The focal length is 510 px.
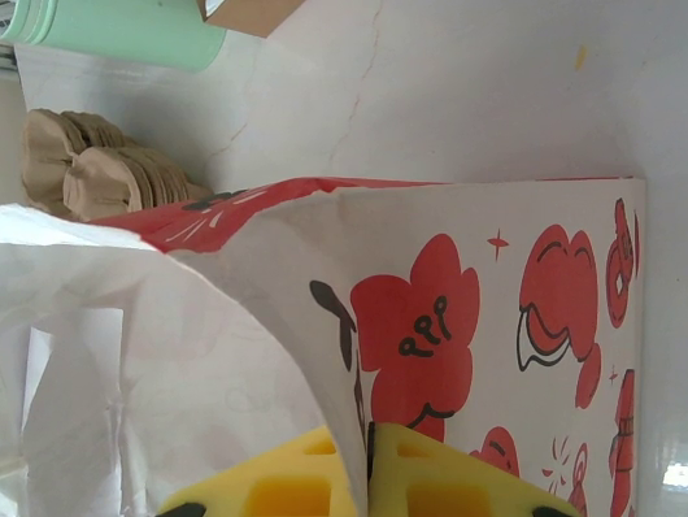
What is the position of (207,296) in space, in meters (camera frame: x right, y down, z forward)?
(-0.044, 0.012, 0.166)

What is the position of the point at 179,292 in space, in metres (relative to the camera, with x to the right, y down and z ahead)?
(-0.052, 0.011, 0.164)

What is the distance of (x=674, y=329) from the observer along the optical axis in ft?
0.81

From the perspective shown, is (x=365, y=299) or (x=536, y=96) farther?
(x=536, y=96)

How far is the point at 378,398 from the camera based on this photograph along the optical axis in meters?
0.10

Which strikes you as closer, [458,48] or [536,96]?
[536,96]

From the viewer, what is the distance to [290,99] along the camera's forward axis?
0.40 m

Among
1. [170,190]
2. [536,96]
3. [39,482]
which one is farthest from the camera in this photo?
[170,190]

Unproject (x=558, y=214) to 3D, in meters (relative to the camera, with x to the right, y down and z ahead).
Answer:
(0.071, -0.014, 0.165)

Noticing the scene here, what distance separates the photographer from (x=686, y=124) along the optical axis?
0.764ft

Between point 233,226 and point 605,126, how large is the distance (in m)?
0.24

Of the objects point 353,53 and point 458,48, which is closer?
point 458,48

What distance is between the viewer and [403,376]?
10.4 cm

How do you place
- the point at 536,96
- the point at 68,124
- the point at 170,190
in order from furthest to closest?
1. the point at 68,124
2. the point at 170,190
3. the point at 536,96

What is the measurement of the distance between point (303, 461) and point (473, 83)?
0.905ft

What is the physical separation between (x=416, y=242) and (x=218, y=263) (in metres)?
0.05

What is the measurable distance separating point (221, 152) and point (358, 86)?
166 mm

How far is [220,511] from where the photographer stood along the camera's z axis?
0.06 metres

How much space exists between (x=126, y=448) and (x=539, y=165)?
242 mm

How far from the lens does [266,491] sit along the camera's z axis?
0.231 feet

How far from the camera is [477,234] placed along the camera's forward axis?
0.413 feet

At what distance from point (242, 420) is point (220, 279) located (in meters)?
0.13

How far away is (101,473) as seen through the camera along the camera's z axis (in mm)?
169
